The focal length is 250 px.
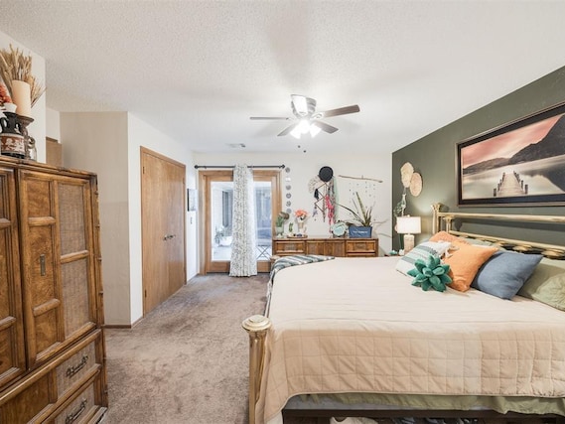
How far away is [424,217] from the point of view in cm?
371

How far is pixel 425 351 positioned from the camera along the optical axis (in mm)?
1337

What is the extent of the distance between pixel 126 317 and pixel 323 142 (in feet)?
11.8

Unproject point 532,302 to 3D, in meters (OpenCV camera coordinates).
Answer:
(1.68, 0.61, 1.63)

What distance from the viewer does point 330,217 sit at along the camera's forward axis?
4920 mm

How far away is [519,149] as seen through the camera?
2.18m

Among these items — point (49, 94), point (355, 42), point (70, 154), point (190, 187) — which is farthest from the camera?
point (190, 187)

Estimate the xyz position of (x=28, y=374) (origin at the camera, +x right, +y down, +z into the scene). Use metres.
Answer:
(-1.22, 0.78, 1.21)

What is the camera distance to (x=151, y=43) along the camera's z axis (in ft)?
5.32

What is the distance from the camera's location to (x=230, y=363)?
2181mm

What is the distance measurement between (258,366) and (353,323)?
581mm

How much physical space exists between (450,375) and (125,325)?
3132 millimetres

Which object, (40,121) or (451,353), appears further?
(40,121)

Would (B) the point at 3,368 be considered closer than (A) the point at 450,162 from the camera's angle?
Yes

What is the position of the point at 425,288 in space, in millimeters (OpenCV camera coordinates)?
(1133, 604, 1940)

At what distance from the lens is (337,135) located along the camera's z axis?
145 inches

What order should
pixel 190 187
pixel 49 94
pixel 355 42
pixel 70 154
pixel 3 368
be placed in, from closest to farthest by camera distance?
pixel 3 368 < pixel 355 42 < pixel 49 94 < pixel 70 154 < pixel 190 187

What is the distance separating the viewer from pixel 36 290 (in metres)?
1.27

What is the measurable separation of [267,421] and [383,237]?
4.22 meters

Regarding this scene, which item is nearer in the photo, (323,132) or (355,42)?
(355,42)

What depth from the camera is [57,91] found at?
232 centimetres

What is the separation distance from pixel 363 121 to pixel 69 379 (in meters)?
3.47

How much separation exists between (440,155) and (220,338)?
11.6 ft
